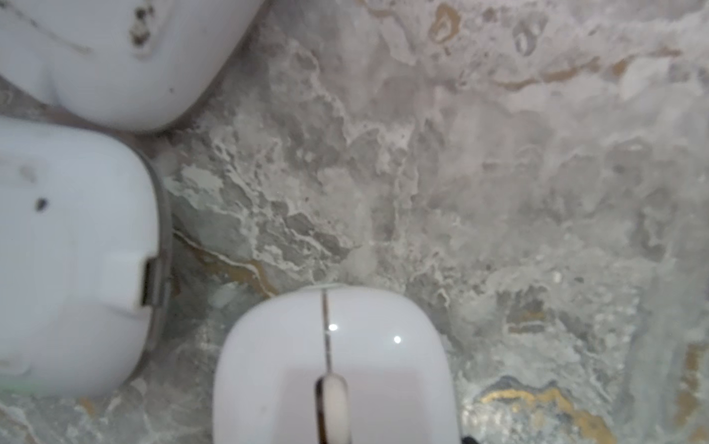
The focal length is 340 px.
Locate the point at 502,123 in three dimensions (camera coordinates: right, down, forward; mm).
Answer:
(36, -22, 87)

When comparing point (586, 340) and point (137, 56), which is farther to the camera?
point (586, 340)

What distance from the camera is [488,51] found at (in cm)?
8.6

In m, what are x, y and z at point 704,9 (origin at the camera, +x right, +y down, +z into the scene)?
(0.082, -0.046, 0.088)

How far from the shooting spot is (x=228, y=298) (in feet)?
0.276

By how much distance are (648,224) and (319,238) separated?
8.4 cm

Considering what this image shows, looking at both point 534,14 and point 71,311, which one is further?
point 534,14

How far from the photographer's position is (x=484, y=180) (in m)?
0.087

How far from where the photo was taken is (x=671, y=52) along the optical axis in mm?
88

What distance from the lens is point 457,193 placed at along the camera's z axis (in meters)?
0.086

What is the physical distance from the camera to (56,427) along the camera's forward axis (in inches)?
3.26

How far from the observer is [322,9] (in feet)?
0.275

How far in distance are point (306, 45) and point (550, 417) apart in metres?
0.109

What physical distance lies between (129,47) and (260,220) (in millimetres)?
40

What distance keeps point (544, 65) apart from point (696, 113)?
3.9 cm

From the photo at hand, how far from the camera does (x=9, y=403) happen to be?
82 mm

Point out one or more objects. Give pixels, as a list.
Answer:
- mouse [339, 421]
